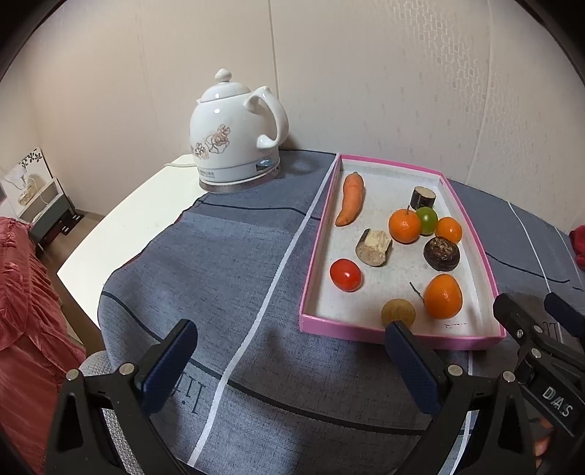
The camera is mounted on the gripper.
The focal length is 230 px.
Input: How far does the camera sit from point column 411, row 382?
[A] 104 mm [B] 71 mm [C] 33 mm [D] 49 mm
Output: [B]
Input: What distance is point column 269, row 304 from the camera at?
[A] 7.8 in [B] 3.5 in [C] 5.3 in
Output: [A]
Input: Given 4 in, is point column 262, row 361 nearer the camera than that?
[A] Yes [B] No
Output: [B]
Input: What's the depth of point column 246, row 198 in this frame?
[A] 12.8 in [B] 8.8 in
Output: [A]
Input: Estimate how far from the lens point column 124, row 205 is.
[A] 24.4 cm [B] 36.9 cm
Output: [B]
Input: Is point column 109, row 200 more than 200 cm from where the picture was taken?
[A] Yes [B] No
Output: [B]
